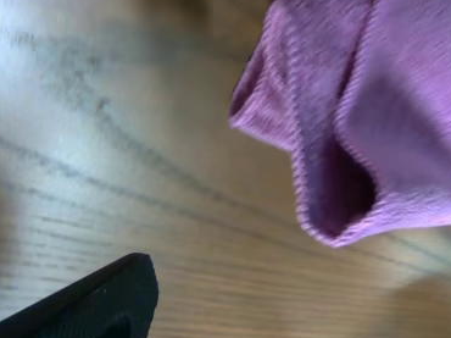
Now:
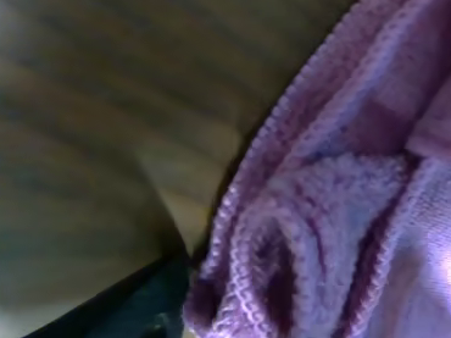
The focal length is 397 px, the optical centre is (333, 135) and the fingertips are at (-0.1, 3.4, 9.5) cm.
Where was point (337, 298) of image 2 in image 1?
[328, 65]
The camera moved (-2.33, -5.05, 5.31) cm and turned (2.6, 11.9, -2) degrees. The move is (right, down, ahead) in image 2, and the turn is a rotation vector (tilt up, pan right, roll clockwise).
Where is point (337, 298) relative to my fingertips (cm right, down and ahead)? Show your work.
Same point in image 1: (328, 65)
Lens distortion: small
Without the rotation = (328, 65) rotated by (-2.6, -11.9, 2) degrees = (247, 80)
Shift in y = 80 - 298 = -218 px
Pixels from centre = 80 - 135 = -55 px
Depth = (focal length * move down - pixels from centre * move ahead) / shift = (397 * (-5.05) - (-55) * 5.31) / (-218) = (-2004.85 - (-292.05)) / (-218) = -1712.8 / (-218) = 7.9 cm
Right of the camera = (x - centre x) * depth / focal length = (337 - 333) * 7.9 / 397 = 0.1 cm
Down from the camera = (y - centre y) * depth / focal length = (298 - 135) * 7.9 / 397 = 3.2 cm
From the fingertips = (right, down, depth) - fingertips = (0.1, 3.2, 7.9) - (-0.1, 3.4, 9.5) = (0.2, -0.2, -1.6) cm
If I closed now, would that point be between the fingertips? yes
